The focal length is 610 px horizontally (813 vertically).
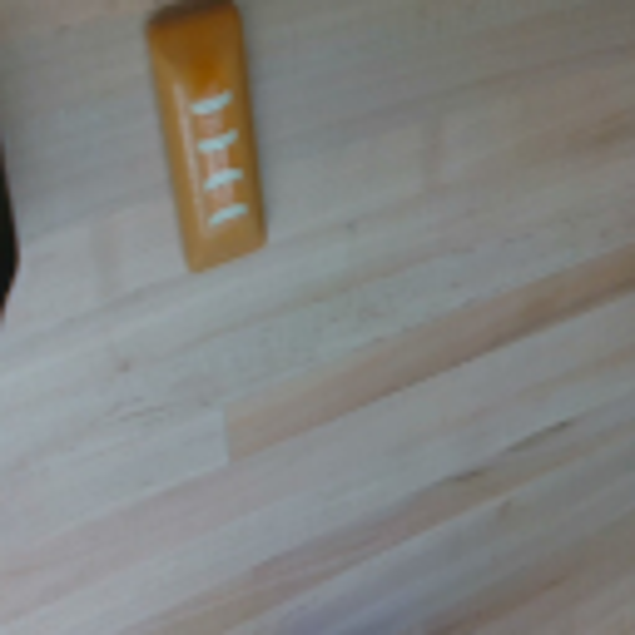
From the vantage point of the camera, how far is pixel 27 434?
36.3 centimetres

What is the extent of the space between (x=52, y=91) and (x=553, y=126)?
1.036ft

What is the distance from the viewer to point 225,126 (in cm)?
32.9

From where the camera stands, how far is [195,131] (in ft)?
1.06

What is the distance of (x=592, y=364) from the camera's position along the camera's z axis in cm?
50.4

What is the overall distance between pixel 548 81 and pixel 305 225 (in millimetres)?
180

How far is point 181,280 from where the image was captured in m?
0.37

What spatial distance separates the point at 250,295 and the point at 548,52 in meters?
0.23

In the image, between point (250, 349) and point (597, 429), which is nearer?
point (250, 349)

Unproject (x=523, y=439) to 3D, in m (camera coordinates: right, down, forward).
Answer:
(0.167, 0.075, 0.503)

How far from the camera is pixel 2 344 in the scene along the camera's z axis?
34.4cm

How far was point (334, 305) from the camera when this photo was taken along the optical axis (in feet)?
1.33

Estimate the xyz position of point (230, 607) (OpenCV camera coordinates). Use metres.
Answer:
(-0.064, 0.160, 0.452)

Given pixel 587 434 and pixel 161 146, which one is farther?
pixel 587 434

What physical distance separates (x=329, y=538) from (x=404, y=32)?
274mm

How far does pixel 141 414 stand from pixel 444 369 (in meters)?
0.22

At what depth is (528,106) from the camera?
16.21 inches

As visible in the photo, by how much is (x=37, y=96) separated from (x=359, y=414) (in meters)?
0.25

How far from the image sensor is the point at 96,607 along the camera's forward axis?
0.41 metres

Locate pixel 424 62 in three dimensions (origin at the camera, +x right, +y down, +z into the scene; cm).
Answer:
(6.5, -11.7, 37.8)
